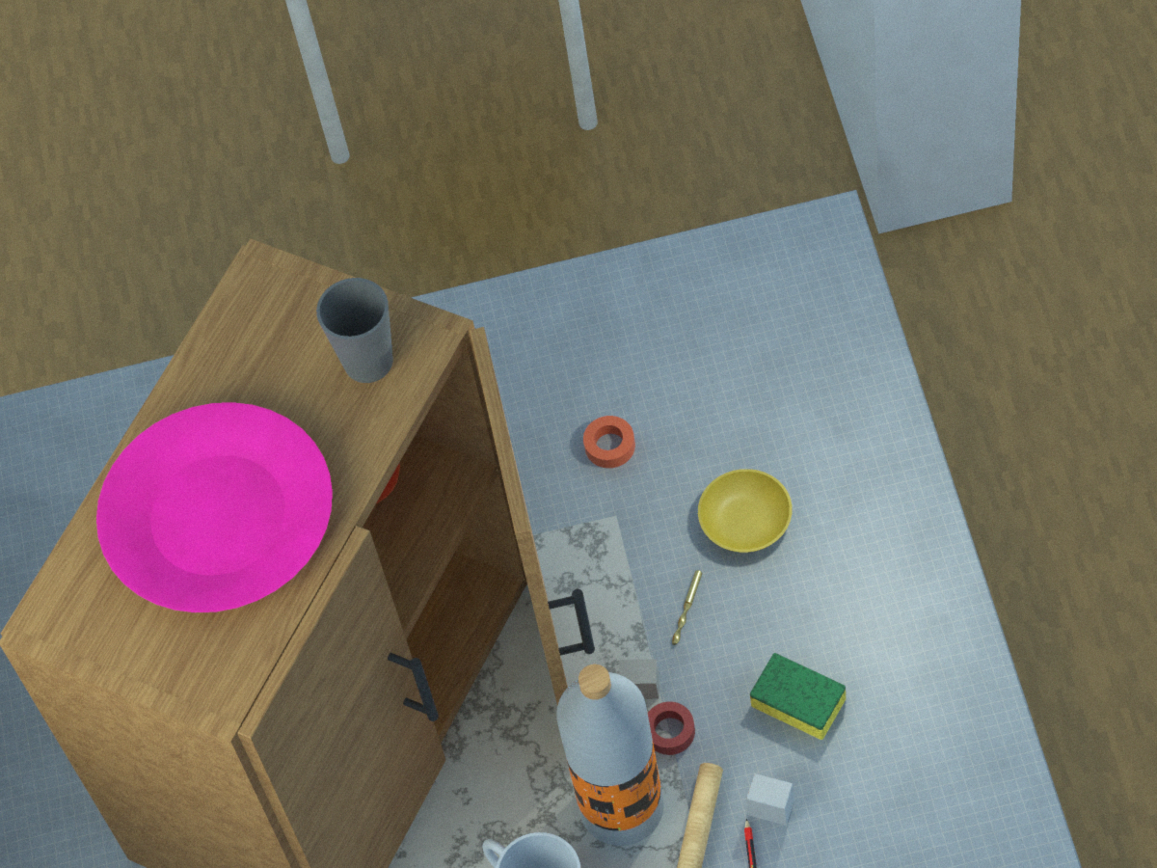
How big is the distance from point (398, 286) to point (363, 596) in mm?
1715

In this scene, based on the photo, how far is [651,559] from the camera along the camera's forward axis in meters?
3.291

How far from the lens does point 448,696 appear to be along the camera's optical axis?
321.2cm

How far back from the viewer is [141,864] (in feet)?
10.388

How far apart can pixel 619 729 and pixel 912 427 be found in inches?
24.08

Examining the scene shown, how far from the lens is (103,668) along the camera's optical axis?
106.41 inches

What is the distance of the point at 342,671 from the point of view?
2.811m

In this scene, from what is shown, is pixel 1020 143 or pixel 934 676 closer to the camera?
pixel 934 676

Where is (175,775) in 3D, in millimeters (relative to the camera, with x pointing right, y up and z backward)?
(-376, -319, -2825)

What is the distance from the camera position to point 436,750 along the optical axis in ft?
10.336

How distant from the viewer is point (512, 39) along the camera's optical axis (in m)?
4.674

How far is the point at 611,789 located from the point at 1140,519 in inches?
54.74

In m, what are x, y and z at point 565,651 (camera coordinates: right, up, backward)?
(-0.013, -0.216, -3.010)

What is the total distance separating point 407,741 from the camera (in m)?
3.053

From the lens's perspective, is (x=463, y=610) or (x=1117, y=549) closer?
(x=463, y=610)

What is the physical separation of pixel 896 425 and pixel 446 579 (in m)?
0.525

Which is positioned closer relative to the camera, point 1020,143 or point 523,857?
point 523,857
